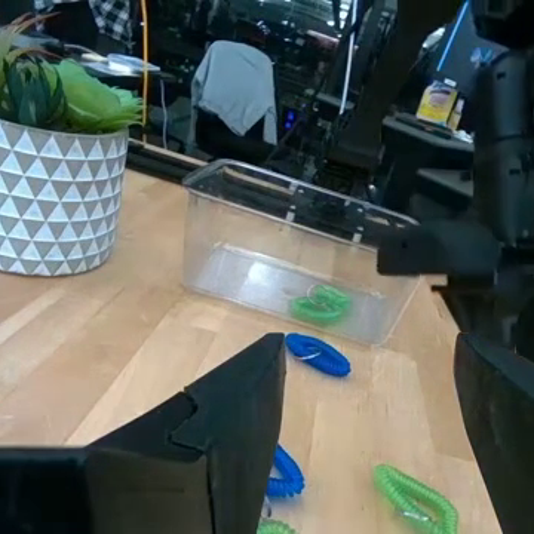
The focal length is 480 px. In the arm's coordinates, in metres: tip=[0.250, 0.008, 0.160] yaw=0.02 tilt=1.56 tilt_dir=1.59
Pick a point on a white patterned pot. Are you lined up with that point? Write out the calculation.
White patterned pot: pixel (34, 178)
Going straight down, the gripper lands: below the picture
Gap right in the picture: about -0.225 m
Gap up in the picture: about 0.270 m
Picture right, in the arm's axes = (cos(yaw), sin(yaw)) = (cos(0.02), sin(0.02)) = (1.000, 0.020)
Picture up, in the arm's axes = (-sin(yaw), cos(yaw)) = (-0.020, 1.000)
Move = gap right * picture right + gap up * picture up = -0.225 * (1.000, 0.020) + 0.270 * (-0.020, 1.000) = (-0.230, 0.266) m
Target = tip + move = (0.250, 0.008) + (-0.230, 0.266) = (0.020, 0.274) m
Length of the move = sqrt((-0.230)^2 + 0.266^2) = 0.352 m
Lined up (within 0.02 m)? 0.352 >= 0.02, so no
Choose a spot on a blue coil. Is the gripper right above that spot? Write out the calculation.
Blue coil: pixel (312, 349)
Going straight down, the gripper lands: below the picture
Gap right in the picture: about 0.022 m
Gap up in the picture: about 0.272 m
Picture right, in the arm's axes = (cos(yaw), sin(yaw)) = (cos(0.02), sin(0.02)) = (1.000, 0.020)
Picture up, in the arm's axes = (-sin(yaw), cos(yaw)) = (-0.020, 1.000)
Move = gap right * picture right + gap up * picture up = 0.022 * (1.000, 0.020) + 0.272 * (-0.020, 1.000) = (0.017, 0.272) m
Target = tip + move = (0.250, 0.008) + (0.017, 0.272) = (0.267, 0.280) m
Length of the move = sqrt(0.017^2 + 0.272^2) = 0.273 m
Lined up (within 0.02 m)? 0.273 >= 0.02, so no
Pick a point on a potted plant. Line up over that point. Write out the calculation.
Potted plant: pixel (40, 119)
Going straight down, the gripper lands: below the picture
Gap right in the picture: about -0.230 m
Gap up in the picture: about 0.280 m
Picture right, in the arm's axes = (cos(yaw), sin(yaw)) = (cos(0.02), sin(0.02)) = (1.000, 0.020)
Picture up, in the arm's axes = (-sin(yaw), cos(yaw)) = (-0.020, 1.000)
Move = gap right * picture right + gap up * picture up = -0.230 * (1.000, 0.020) + 0.280 * (-0.020, 1.000) = (-0.236, 0.275) m
Target = tip + move = (0.250, 0.008) + (-0.236, 0.275) = (0.014, 0.283) m
Length of the move = sqrt((-0.236)^2 + 0.275^2) = 0.362 m
Lined up before the move (within 0.02 m)? 0.362 >= 0.02, so no
